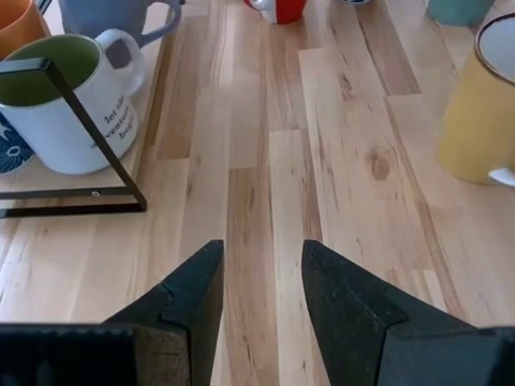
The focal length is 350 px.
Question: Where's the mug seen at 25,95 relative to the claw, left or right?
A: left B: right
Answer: A

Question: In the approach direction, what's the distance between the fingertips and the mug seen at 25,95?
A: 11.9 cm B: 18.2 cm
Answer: B

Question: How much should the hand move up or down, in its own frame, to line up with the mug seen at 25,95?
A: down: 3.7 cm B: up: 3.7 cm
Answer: B

